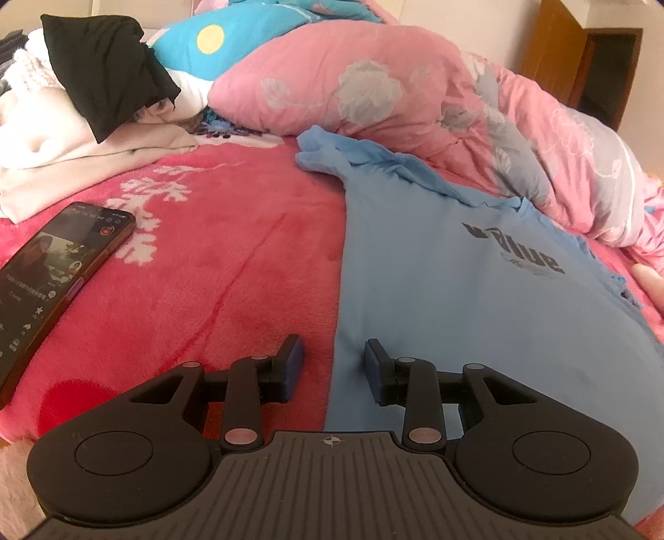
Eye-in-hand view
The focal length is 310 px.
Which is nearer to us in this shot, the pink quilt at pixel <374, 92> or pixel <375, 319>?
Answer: pixel <375, 319>
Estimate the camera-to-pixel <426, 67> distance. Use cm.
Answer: 37.9
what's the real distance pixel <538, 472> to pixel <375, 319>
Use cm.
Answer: 13.5
